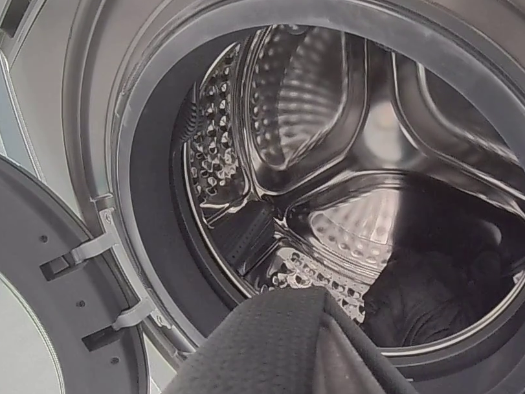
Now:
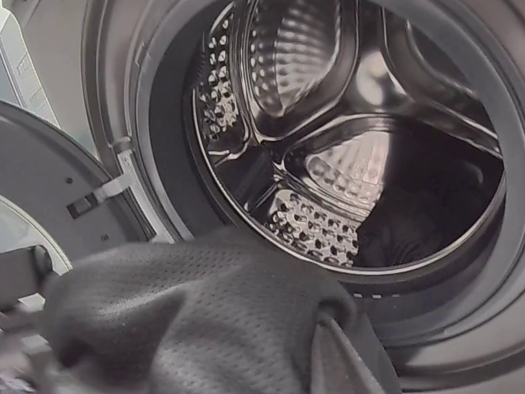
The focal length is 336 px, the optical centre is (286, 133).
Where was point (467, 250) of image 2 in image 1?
[495, 331]
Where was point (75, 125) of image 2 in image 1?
[56, 175]
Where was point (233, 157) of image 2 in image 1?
[232, 211]
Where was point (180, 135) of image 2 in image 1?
[168, 191]
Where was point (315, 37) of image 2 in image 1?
[321, 85]
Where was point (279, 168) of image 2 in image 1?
[281, 224]
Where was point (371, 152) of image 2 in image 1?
[379, 209]
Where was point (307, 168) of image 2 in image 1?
[311, 225]
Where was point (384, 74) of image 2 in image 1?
[394, 126]
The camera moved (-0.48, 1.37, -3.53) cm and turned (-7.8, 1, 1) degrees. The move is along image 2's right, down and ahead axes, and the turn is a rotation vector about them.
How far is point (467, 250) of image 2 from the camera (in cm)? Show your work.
Match in image 1: (495, 331)
Lens distortion: too large to triangulate
Estimated depth ~ 25.0 cm
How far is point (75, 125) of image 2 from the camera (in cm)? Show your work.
Match in image 1: (56, 175)
Lens distortion: too large to triangulate
Estimated depth ~ 34.8 cm
